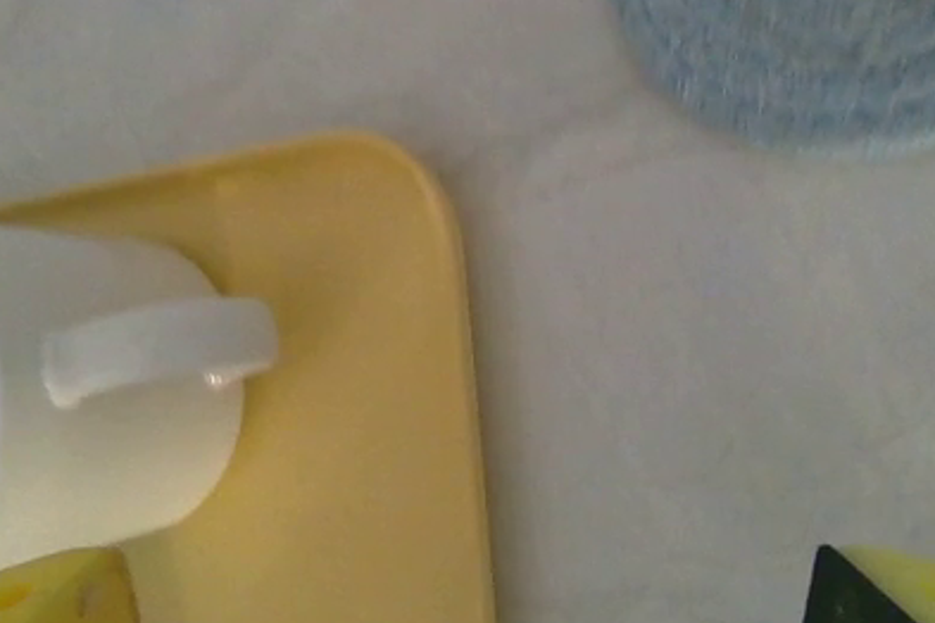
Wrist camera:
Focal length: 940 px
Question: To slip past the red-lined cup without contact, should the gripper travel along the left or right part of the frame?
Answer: right

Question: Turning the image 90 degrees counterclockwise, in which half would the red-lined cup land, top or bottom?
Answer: bottom

